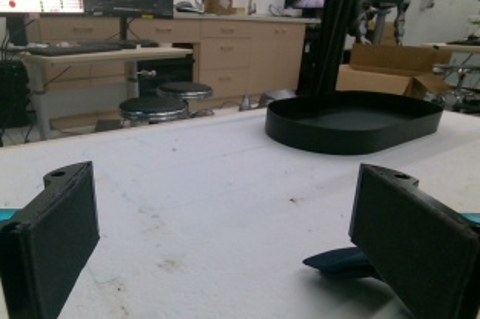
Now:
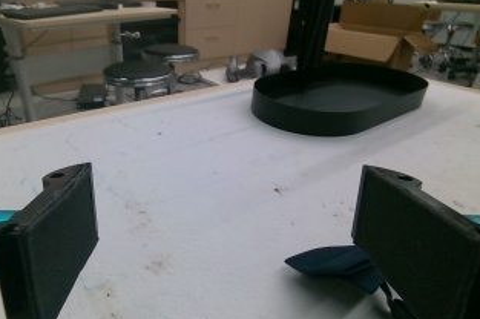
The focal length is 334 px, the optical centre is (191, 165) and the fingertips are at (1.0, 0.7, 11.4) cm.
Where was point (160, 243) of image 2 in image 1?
[173, 244]
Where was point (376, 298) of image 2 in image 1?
[399, 301]
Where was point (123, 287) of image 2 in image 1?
[134, 283]
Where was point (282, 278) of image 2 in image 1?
[301, 279]
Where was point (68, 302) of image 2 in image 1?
[74, 298]
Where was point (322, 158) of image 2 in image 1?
[338, 174]
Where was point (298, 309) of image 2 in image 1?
[318, 309]
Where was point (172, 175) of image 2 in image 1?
[186, 185]
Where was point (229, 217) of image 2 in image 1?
[244, 222]
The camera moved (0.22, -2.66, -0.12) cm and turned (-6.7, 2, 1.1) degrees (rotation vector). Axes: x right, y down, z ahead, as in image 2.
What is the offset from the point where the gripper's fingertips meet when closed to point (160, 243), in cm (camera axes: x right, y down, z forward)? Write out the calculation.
Match in image 1: (173, 244)
Lens distortion: small
Without the rotation = (173, 244) rotated by (6.7, -2, -1.1) degrees = (163, 204)
Disparity in y = 204 - 243 = -39 px
Pixels from centre = 204 - 165 = 39 px
Depth = (focal length × move down - pixels from centre × move ahead) / disparity = (334 × (-2.66) - 39 × (-0.12)) / (-39) = (-888.44 - (-4.68)) / (-39) = -883.76 / (-39) = 22.7 cm
Right of the camera = (x - centre x) × depth / focal length = (160 - 191) × 22.7 / 334 = -2.1 cm
Down from the camera = (y - centre y) × depth / focal length = (243 - 165) × 22.7 / 334 = 5.3 cm
From the fingertips = (right, down, depth) - fingertips = (-2.1, 5.3, 22.7) - (1.0, 0.7, 11.4) = (-3.1, 4.6, 11.3) cm
Between the fingers? no
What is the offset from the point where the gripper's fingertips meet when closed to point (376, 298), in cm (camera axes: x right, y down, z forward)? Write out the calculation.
Match in image 1: (399, 301)
Lens distortion: small
Without the rotation = (399, 301) rotated by (6.7, -2, -1.1) degrees = (378, 252)
Disparity in y = 252 - 298 = -46 px
Pixels from centre = 252 - 165 = 87 px
Depth = (focal length × move down - pixels from centre × move ahead) / disparity = (334 × (-2.66) - 87 × (-0.12)) / (-46) = (-888.44 - (-10.44)) / (-46) = -878 / (-46) = 19.1 cm
Right of the camera ≈ 10.7 cm
Down from the camera ≈ 7.7 cm
From the fingertips = (right, down, depth) - fingertips = (10.7, 7.7, 19.1) - (1.0, 0.7, 11.4) = (9.7, 7.0, 7.7) cm
Between the fingers? no
